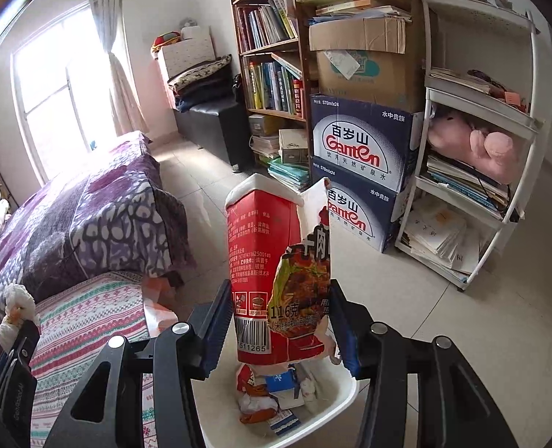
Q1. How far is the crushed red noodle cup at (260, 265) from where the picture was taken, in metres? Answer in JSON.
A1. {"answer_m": 0.094}

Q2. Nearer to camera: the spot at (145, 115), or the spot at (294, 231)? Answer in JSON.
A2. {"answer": "spot at (294, 231)"}

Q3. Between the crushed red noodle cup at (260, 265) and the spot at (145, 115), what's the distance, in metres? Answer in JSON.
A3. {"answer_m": 2.529}

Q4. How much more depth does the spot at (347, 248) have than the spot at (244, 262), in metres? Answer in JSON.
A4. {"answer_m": 0.652}

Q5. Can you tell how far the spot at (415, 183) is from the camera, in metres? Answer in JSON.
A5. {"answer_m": 0.523}

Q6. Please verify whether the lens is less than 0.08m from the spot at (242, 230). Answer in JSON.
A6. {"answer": false}

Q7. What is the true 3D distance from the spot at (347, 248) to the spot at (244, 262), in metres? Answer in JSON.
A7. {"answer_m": 0.706}

